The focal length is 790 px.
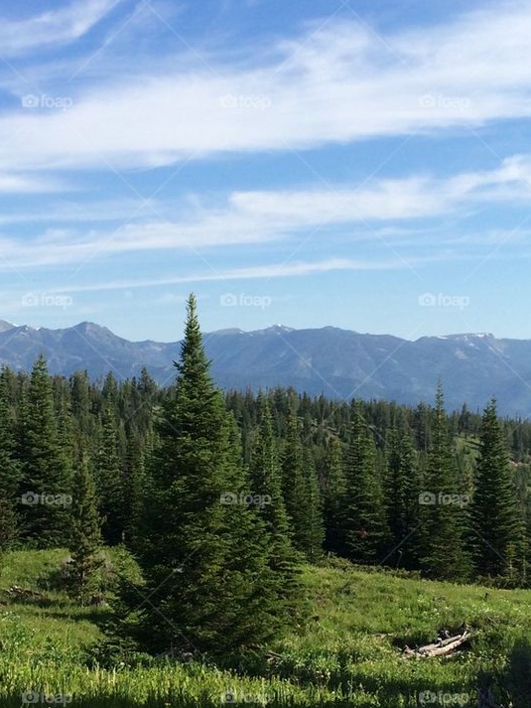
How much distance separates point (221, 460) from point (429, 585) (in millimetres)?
24416

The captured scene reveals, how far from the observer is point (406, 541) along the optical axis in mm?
71242

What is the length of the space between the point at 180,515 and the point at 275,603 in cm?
465

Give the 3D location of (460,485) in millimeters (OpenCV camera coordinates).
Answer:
(19582, 13473, 79698)

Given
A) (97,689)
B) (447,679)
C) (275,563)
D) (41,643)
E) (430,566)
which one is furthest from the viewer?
(430,566)

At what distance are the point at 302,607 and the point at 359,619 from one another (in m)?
2.78

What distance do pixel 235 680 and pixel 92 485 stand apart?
4115 centimetres

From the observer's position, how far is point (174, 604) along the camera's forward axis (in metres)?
23.8

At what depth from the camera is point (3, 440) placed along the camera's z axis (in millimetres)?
61939

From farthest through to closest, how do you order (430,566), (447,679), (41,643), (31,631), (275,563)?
(430,566), (275,563), (31,631), (41,643), (447,679)

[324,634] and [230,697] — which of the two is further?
[324,634]

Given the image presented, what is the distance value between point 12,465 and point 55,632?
106 feet

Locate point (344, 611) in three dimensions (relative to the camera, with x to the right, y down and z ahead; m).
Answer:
(4.01, 13.04, 38.85)

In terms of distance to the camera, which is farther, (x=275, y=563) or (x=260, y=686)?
(x=275, y=563)

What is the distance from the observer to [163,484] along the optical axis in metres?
26.0

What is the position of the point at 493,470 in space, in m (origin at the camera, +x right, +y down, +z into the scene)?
(19.66, 10.26, 68.48)

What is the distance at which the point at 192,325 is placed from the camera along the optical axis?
28579 mm

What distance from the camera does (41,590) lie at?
43.8 meters

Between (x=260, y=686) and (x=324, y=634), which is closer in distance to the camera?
(x=260, y=686)

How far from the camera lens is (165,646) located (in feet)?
76.7

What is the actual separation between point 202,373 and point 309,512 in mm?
46859

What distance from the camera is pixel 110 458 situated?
256ft

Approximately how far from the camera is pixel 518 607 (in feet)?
128
